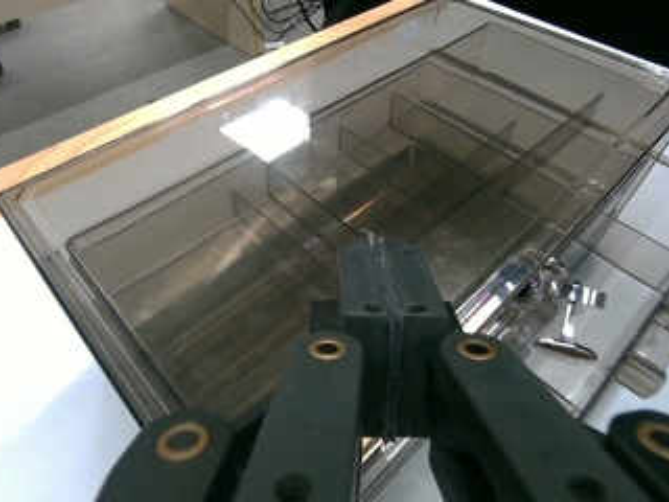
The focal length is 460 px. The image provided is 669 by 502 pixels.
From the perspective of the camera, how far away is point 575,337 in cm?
22.6

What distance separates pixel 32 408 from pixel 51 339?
0.112ft

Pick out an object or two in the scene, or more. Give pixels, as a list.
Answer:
- lid [362,180]

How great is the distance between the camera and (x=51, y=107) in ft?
4.43

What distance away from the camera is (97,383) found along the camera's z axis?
0.677 feet

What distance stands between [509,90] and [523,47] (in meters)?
0.02

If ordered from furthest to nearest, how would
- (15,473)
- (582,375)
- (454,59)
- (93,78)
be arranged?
(93,78) → (454,59) → (582,375) → (15,473)

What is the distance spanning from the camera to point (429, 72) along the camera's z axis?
10.07 inches

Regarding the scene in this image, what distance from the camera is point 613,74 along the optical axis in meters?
0.20

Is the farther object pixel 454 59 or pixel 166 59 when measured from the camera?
pixel 166 59

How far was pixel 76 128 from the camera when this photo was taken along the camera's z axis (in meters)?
1.29

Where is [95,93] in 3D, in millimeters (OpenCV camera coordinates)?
(-753, -497, 1409)

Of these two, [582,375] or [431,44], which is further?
[431,44]

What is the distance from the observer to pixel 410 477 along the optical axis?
7.28 inches

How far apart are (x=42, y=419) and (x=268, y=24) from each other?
1628 mm

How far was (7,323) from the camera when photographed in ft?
0.74

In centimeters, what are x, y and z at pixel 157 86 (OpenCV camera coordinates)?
(-56.3, -52.4, 143.4)

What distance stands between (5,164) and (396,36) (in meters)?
1.32
